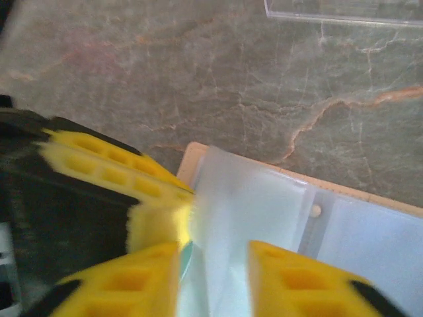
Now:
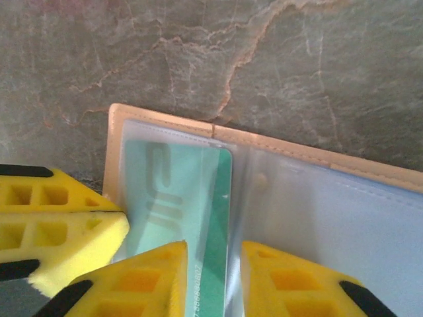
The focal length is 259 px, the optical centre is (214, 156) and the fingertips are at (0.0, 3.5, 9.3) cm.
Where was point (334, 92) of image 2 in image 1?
[370, 155]
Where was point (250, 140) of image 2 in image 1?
[308, 181]
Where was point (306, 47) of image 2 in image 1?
[351, 127]
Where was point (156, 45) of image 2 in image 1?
[235, 108]
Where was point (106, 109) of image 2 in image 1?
[176, 146]
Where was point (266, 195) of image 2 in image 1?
[320, 220]
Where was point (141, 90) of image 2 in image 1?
[215, 136]
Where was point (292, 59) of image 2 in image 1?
[341, 132]
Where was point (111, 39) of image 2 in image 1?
[193, 98]
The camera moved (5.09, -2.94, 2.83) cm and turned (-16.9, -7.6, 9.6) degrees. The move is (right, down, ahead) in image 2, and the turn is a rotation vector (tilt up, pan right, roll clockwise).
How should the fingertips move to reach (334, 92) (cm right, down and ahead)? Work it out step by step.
Same point in image 1: (370, 155)
Lens distortion: small
Corrected for the turn = (370, 155) rotated by (16.9, 7.6, -9.6) degrees = (424, 38)
Shift in x = 424 - 334 = 90 px
Pixels from centre = 424 - 214 = 210 px
Depth = (focal length * move right - pixels from centre * move ahead) / shift = (259 * 5.09 - 210 * 2.83) / 90 = (1318.31 - 594.3) / 90 = 724.01 / 90 = 8.0 cm
Right of the camera = (x - centre x) * depth / focal length = (334 - 214) * 8.0 / 259 = 3.7 cm
Down from the camera = (y - centre y) * depth / focal length = (92 - 156) * 8.0 / 259 = -2.0 cm
Offset = (right, down, depth) - fingertips = (3.7, -2.0, 8.0) - (0.0, 3.5, 9.3) = (3.7, -5.5, -1.3) cm
Between the fingers? no
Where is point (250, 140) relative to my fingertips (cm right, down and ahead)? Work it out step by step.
Same point in image 1: (308, 181)
Lens distortion: small
Corrected for the turn = (308, 181) rotated by (16.9, 7.6, -9.6) degrees = (349, 82)
Shift in x = 349 - 250 = 99 px
Pixels from centre = 349 - 214 = 135 px
Depth = (focal length * move right - pixels from centre * move ahead) / shift = (259 * 5.09 - 135 * 2.83) / 99 = (1318.31 - 382.05) / 99 = 936.26 / 99 = 9.5 cm
Right of the camera = (x - centre x) * depth / focal length = (250 - 214) * 9.5 / 259 = 1.3 cm
Down from the camera = (y - centre y) * depth / focal length = (140 - 156) * 9.5 / 259 = -0.6 cm
Offset = (right, down, depth) - fingertips = (1.3, -0.6, 9.5) - (0.0, 3.5, 9.3) = (1.3, -4.1, 0.2) cm
Between the fingers? no
